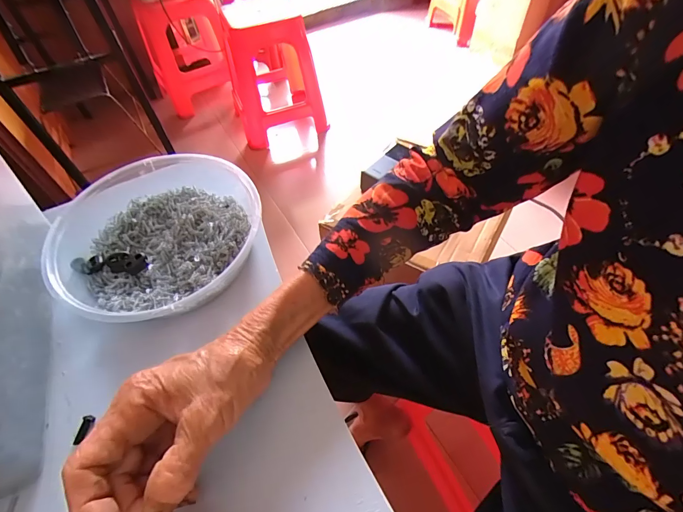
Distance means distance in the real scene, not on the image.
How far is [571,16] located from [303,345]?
0.29 m

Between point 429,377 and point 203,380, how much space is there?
304 millimetres

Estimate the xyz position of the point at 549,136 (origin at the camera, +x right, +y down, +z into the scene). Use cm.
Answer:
(14.9, -8.6, 24.8)

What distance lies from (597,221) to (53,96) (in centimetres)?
167.1

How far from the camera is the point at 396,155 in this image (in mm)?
735

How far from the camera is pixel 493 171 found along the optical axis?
0.956 feet

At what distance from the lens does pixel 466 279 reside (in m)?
0.46

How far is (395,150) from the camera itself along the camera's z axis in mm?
743

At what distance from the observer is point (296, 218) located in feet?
4.85

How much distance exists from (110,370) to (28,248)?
131 millimetres

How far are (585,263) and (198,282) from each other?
31.3 cm

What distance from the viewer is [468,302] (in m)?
0.43

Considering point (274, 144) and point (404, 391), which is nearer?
point (404, 391)

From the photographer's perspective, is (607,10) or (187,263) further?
(187,263)

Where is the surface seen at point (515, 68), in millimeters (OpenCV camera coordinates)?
(127, -137, 254)

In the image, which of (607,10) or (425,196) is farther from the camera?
(425,196)

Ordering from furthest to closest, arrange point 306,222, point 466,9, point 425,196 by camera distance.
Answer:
point 466,9, point 306,222, point 425,196

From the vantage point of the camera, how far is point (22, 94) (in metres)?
1.25

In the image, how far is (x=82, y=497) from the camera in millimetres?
174

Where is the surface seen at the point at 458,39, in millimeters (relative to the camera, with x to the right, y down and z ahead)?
(713, -1314, 2107)

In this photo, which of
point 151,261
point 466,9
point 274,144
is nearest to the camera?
point 151,261

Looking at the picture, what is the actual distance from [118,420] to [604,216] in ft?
1.08

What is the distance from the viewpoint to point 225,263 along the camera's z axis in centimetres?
32.3
